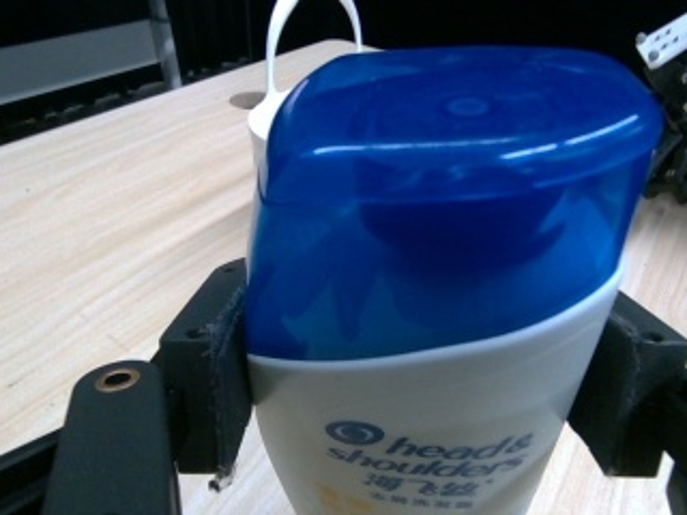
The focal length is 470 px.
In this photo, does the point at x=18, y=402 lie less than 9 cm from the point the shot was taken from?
No
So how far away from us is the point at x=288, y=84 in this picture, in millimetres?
Somewhere near 543 mm.
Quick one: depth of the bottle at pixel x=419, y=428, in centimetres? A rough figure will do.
That's 7 cm.
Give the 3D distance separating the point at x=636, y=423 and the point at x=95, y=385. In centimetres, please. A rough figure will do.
About 8 cm, straight-line.
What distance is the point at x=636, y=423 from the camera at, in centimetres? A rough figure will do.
I'd say 7 cm.
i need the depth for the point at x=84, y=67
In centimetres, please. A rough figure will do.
Around 156 cm.
